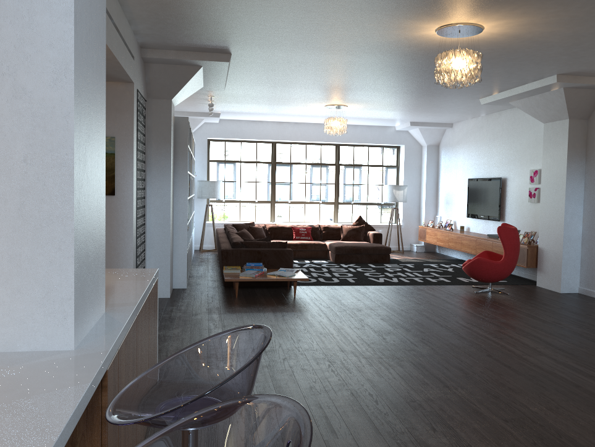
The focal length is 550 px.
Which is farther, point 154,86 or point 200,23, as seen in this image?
point 154,86

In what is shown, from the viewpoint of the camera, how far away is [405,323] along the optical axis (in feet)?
19.8

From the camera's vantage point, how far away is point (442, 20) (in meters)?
4.92

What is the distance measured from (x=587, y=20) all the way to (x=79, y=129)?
464 cm

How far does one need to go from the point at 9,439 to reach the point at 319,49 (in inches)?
213

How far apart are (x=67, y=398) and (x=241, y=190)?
456 inches

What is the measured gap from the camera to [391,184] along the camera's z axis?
13.6 meters

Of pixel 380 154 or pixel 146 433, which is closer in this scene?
pixel 146 433

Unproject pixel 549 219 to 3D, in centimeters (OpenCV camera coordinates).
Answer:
(384, -6, 831)

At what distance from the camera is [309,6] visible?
15.2 ft

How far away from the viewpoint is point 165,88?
6821 millimetres

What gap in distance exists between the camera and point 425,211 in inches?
516

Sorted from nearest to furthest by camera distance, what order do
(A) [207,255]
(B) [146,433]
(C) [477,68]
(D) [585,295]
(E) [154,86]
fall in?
(B) [146,433]
(C) [477,68]
(E) [154,86]
(D) [585,295]
(A) [207,255]

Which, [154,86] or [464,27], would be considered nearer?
[464,27]

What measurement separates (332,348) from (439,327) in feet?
4.78

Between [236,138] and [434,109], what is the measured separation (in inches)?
182

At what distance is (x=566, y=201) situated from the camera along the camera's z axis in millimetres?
7957

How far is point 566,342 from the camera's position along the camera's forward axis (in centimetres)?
538

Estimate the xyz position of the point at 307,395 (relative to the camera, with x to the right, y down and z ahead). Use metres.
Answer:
(0.07, 1.21, 3.86)

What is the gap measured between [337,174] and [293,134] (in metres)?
1.49

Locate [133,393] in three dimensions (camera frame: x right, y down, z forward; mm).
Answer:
(-510, 527, 1709)

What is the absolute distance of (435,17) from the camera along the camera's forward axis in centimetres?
484

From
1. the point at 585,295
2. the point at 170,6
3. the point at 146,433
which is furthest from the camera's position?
the point at 585,295
